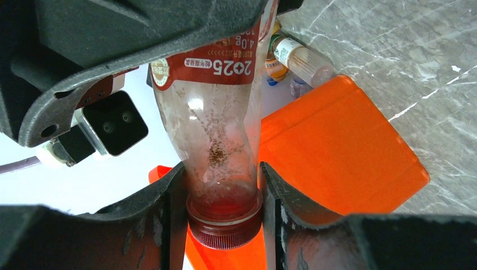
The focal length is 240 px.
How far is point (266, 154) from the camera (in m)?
0.394
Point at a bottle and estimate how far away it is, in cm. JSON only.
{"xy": [304, 62], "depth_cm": 45.9}
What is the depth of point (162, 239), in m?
0.083
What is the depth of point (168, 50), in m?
0.070
